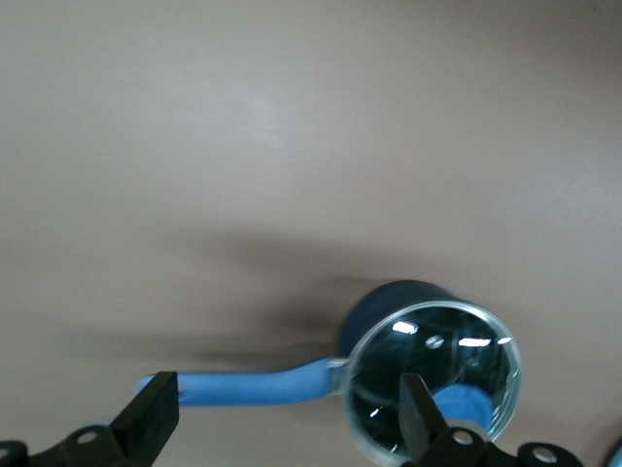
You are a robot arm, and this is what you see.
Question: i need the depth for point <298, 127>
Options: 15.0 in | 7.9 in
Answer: 15.0 in

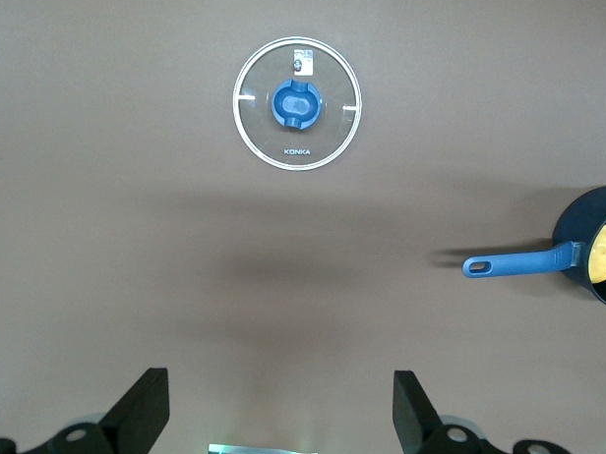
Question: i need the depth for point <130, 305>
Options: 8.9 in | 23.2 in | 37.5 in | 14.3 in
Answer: 23.2 in

